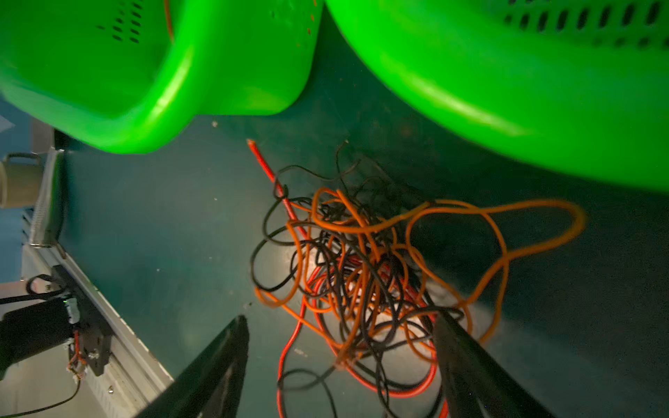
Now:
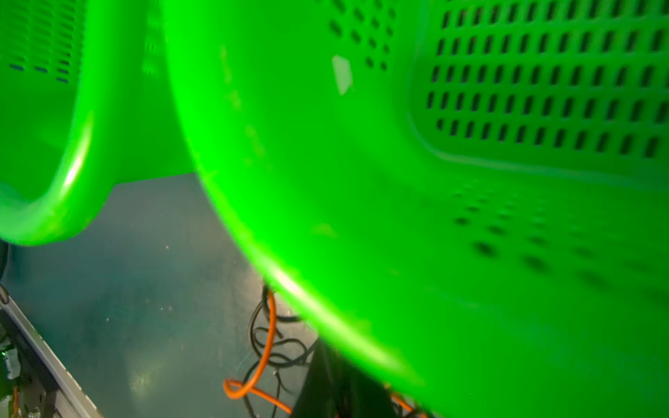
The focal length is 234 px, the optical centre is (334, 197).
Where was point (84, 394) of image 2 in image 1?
[137, 338]
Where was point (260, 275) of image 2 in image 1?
hidden
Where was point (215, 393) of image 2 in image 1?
[262, 334]
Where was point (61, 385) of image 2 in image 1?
[115, 330]
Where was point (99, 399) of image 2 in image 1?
[151, 342]
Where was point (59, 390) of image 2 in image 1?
[113, 335]
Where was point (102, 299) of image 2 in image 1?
[152, 252]
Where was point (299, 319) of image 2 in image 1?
hidden
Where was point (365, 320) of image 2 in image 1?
moved
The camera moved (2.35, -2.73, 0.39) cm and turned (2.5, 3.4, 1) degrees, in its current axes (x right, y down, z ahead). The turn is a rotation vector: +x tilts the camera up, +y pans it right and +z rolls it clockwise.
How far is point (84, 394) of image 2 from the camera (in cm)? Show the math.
Same point in image 1: (137, 338)
Lens distortion: small, but non-square pixels can throw off triangulation
Depth by eye ≈ 26.4 cm
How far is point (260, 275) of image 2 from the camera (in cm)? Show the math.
Same point in image 1: hidden, so can't triangulate
Depth by eye ≈ 16.4 cm
